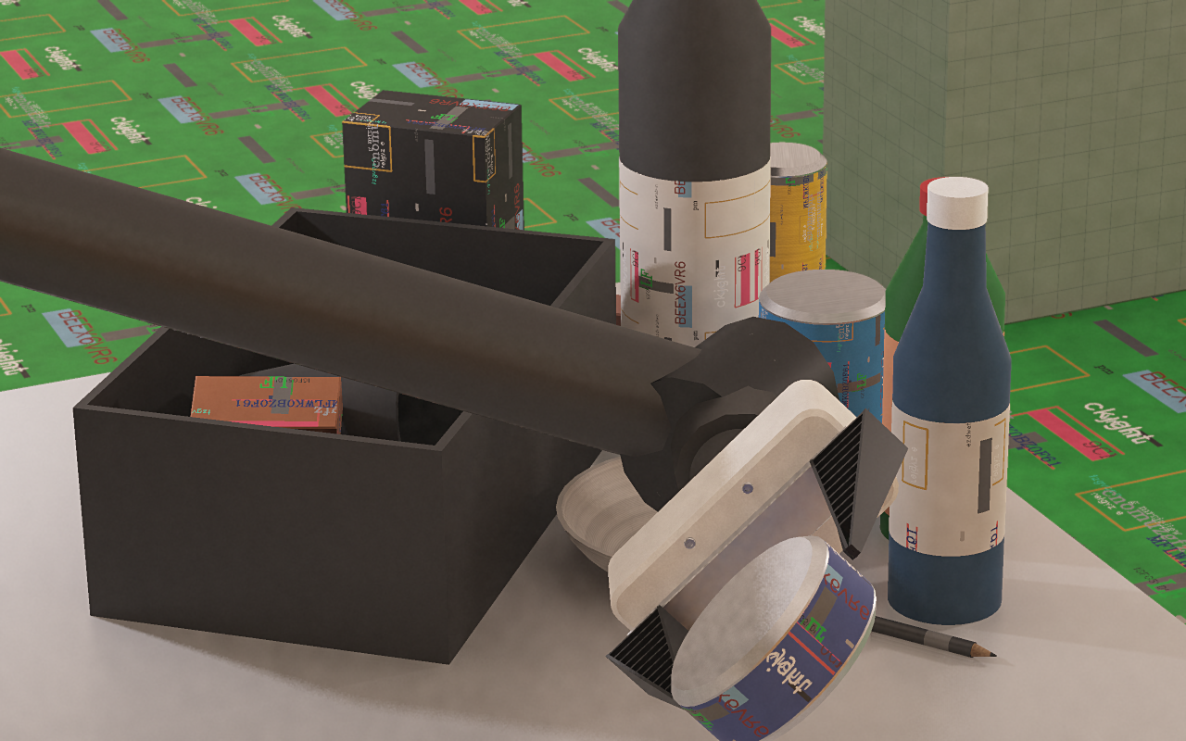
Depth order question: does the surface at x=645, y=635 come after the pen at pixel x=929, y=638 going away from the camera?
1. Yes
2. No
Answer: 2
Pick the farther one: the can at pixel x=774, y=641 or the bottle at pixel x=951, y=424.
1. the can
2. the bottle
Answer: 2
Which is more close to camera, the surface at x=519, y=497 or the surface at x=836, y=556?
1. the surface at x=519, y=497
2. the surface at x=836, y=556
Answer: 2
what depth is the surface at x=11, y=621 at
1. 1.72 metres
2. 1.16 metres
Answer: 1
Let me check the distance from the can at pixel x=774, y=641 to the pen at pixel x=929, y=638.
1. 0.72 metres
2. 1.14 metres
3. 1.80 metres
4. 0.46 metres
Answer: 4
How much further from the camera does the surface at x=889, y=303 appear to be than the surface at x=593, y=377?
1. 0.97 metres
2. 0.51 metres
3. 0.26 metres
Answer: 3
